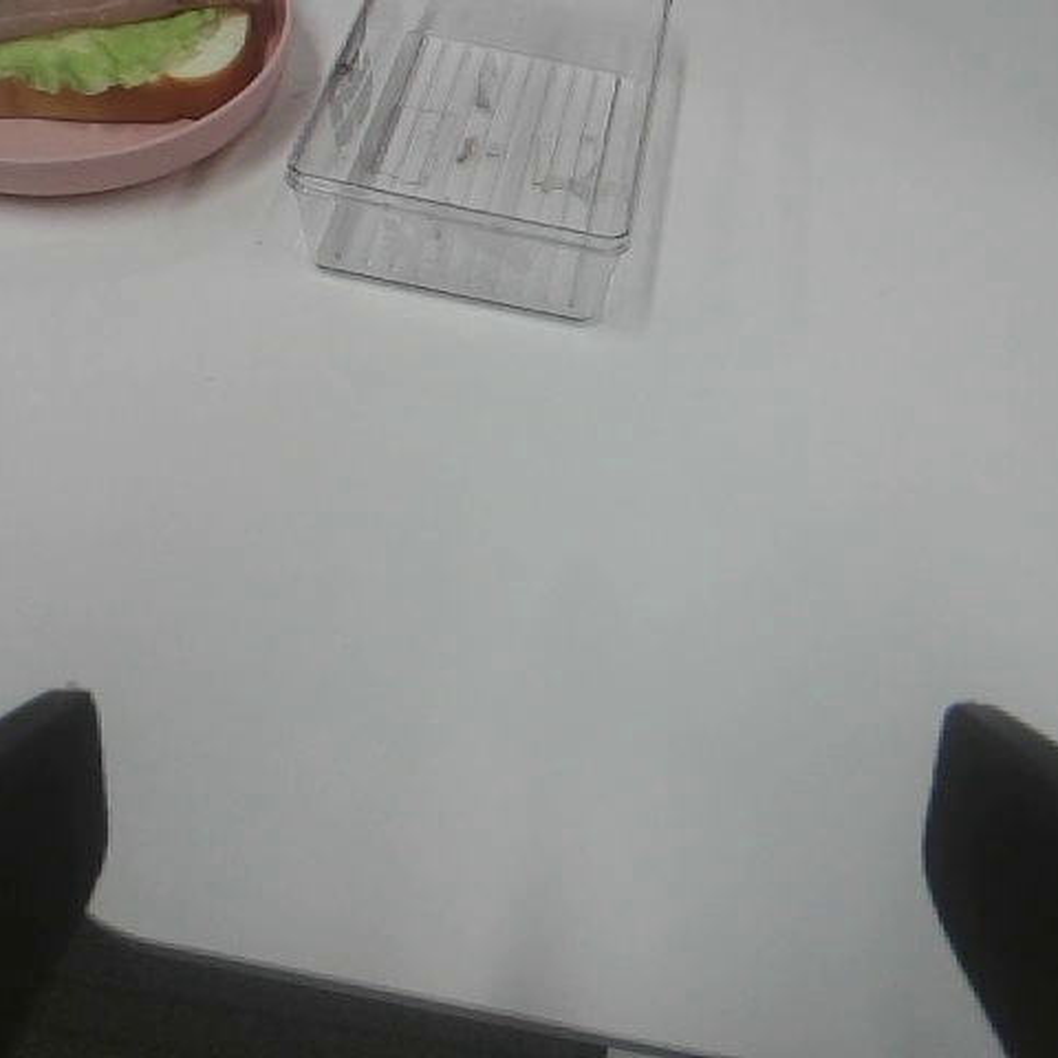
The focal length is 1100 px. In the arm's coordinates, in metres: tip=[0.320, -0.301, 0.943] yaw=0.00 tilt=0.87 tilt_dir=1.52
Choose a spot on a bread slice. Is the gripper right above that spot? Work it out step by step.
Bread slice: pixel (225, 60)
Spot straight below the gripper: (462, 972)
Error right in the image ≈ -0.108 m
Error up in the image ≈ 0.365 m
Image right, in the arm's axes = (cos(yaw), sin(yaw)) = (cos(0.00), sin(0.00)) = (1.000, 0.000)
Image up, in the arm's axes = (-sin(yaw), cos(yaw)) = (0.000, 1.000)
Move = error right × image right + error up × image up = -0.108 × (1.000, 0.000) + 0.365 × (0.000, 1.000) = (-0.108, 0.365) m
Goal = tip + move = (0.320, -0.301) + (-0.108, 0.365) = (0.212, 0.064) m
Distance to move = √((-0.108)² + 0.365²) = 0.381 m
Lined up (within 0.02 m)? 0.381 ≥ 0.02, so no
